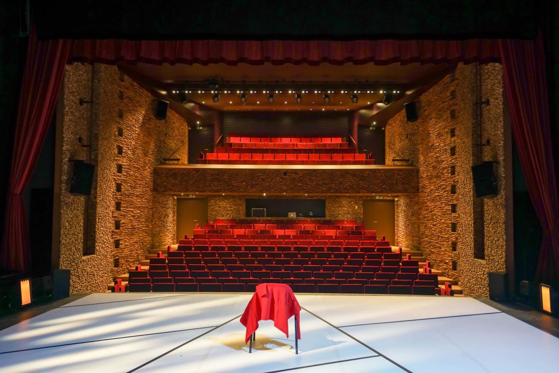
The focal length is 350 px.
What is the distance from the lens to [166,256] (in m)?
9.37

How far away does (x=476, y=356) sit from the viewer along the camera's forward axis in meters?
3.13

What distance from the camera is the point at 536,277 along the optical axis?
16.7ft

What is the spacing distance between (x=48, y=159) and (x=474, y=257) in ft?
25.6

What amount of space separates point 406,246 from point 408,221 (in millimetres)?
738

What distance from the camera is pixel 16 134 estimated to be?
502 cm

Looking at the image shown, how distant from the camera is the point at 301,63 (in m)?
5.27

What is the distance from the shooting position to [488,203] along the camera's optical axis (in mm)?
6180

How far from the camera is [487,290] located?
604cm

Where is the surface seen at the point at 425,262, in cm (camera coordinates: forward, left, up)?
(817, -347, -181)

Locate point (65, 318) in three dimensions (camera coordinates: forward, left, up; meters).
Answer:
(4.16, 2.58, -1.59)

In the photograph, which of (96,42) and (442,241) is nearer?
(96,42)

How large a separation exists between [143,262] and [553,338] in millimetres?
8133

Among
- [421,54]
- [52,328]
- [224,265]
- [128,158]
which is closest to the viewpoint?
[52,328]

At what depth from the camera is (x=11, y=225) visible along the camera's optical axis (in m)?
4.93

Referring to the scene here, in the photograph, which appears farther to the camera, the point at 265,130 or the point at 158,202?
the point at 265,130

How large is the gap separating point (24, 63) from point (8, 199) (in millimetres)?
2017

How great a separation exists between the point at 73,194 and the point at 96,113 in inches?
72.9

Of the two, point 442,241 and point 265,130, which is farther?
point 265,130

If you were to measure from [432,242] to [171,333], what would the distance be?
703 centimetres

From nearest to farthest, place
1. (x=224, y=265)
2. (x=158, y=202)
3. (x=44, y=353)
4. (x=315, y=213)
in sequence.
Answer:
1. (x=44, y=353)
2. (x=224, y=265)
3. (x=158, y=202)
4. (x=315, y=213)

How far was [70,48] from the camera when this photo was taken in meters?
5.19

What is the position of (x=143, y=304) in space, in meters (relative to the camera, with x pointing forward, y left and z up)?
(4.76, 1.87, -1.63)
